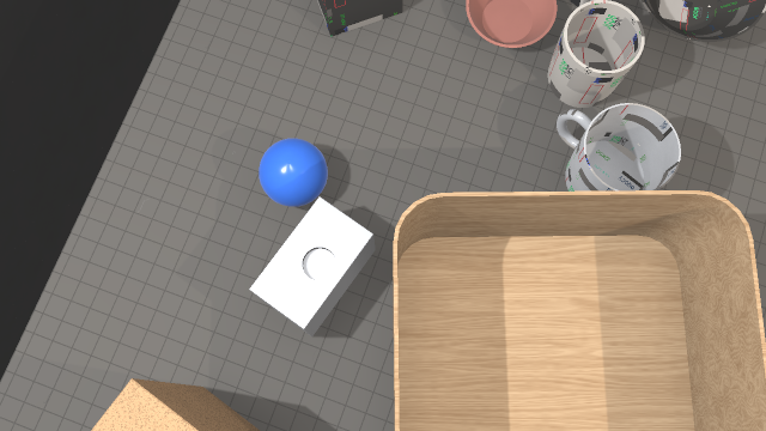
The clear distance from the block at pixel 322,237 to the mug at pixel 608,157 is 200 mm.
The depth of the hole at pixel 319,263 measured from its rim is 7 mm.
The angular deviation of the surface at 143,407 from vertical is 90°.
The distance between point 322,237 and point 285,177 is 71 mm.
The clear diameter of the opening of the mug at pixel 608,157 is 83 mm.
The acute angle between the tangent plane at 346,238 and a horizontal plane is 0°.
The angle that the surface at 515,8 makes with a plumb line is 90°.
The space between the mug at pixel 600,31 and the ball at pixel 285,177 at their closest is 245 mm.
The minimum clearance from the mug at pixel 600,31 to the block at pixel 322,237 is 245 mm.
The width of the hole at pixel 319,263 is 31 mm.
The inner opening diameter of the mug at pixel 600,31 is 69 mm.
